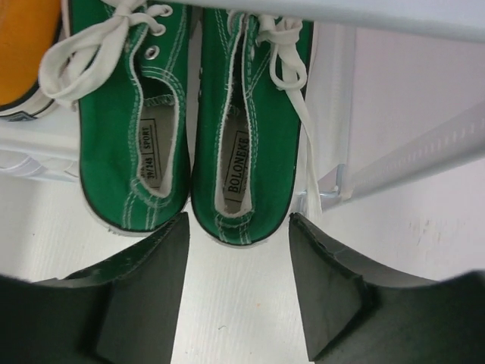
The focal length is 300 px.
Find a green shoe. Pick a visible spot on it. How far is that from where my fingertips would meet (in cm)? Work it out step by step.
Where the fingertips would meet: at (238, 216), depth ≈ 14.9 cm
Green shoe: at (231, 143), depth ≈ 18.8 cm
Forward = object depth - fingertip depth = 18.8 - 14.9 = 3.9 cm
Right of the fingertips ≈ -0.5 cm
Down from the fingertips ≈ -4.2 cm
Total distance = √(forward² + right² + down²) = √(3.9² + (-0.5)² + (-4.2)²) = 5.8 cm
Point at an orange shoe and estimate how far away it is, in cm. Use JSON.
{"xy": [29, 23], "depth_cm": 19.9}
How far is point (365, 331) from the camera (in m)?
0.063
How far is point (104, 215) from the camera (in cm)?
16.3
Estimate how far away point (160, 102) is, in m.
0.185
